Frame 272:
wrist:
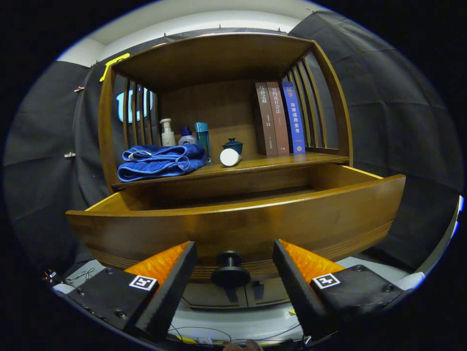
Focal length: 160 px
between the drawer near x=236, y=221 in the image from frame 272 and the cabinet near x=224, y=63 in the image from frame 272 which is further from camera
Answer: The cabinet
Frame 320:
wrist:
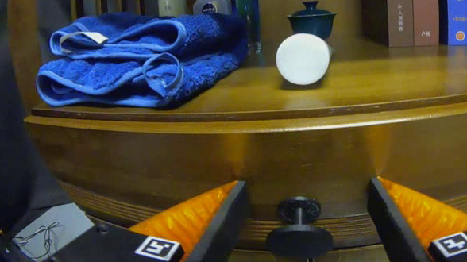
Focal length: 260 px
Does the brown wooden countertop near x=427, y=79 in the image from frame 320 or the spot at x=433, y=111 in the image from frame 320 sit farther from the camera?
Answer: The brown wooden countertop near x=427, y=79 in the image from frame 320
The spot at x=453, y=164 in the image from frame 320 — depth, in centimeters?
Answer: 11.1 centimetres
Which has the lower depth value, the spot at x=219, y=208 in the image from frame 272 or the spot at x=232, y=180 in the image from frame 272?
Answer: The spot at x=219, y=208 in the image from frame 272
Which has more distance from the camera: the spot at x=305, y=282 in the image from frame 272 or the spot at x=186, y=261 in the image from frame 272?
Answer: The spot at x=186, y=261 in the image from frame 272
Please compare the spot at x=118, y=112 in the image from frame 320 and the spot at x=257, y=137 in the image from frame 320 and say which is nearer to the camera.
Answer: The spot at x=257, y=137 in the image from frame 320
